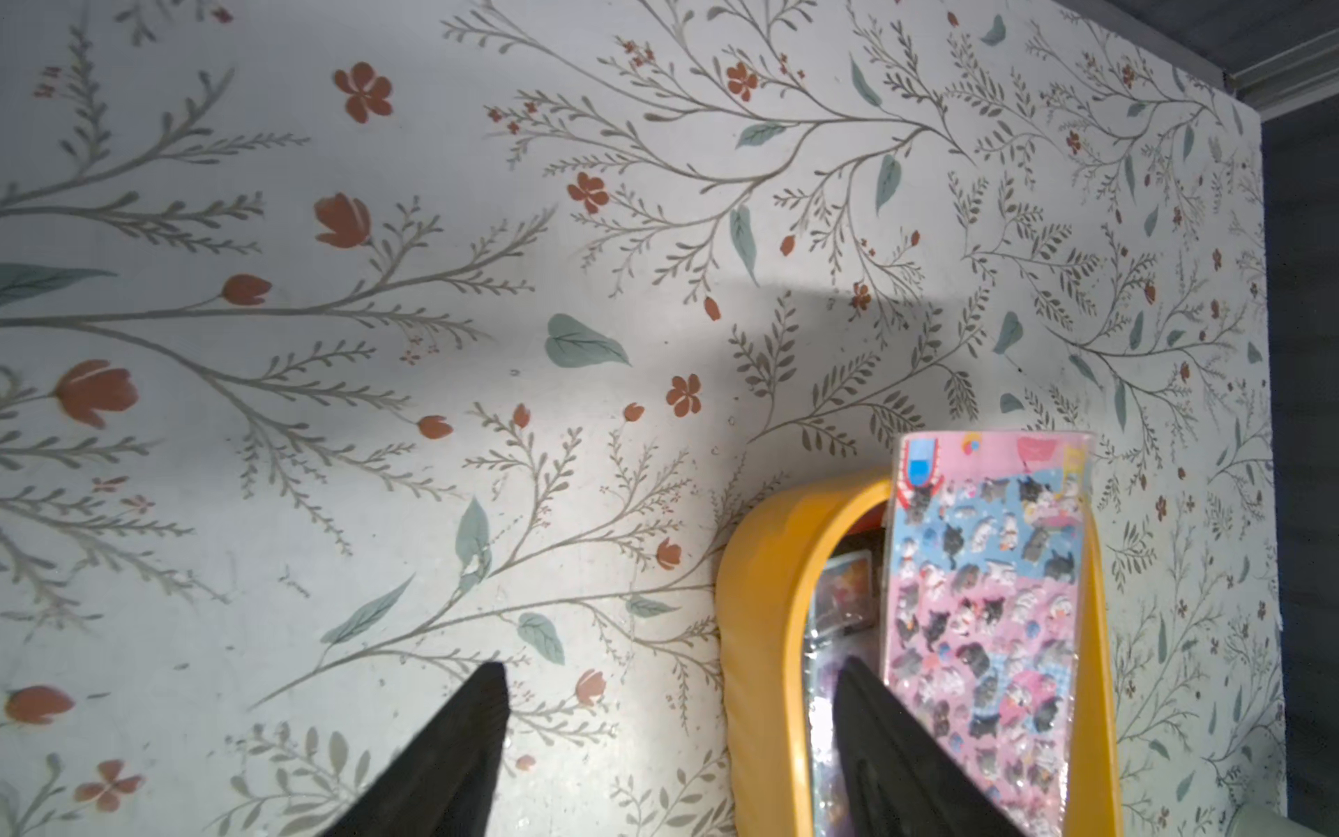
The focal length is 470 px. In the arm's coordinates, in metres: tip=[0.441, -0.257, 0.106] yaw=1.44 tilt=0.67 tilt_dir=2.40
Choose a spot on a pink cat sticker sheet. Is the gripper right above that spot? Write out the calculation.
Pink cat sticker sheet: at (987, 507)
Where the gripper would land: (573, 581)
Error right in the image ≈ 0.118 m
Error up in the image ≈ 0.027 m
Image right, in the arm's axes = (cos(yaw), sin(yaw)) = (cos(1.44), sin(1.44)) = (0.130, 0.991)
Image up, in the arm's axes = (-sin(yaw), cos(yaw)) = (-0.991, 0.130)
Move = error right × image right + error up × image up = 0.118 × (0.130, 0.991) + 0.027 × (-0.991, 0.130) = (-0.011, 0.120) m
New position = tip + move = (0.441, -0.257) + (-0.011, 0.120) = (0.430, -0.137) m
Distance to move = √((-0.011)² + 0.120²) = 0.121 m
Lined up (within 0.02 m)? 0.121 ≥ 0.02, so no
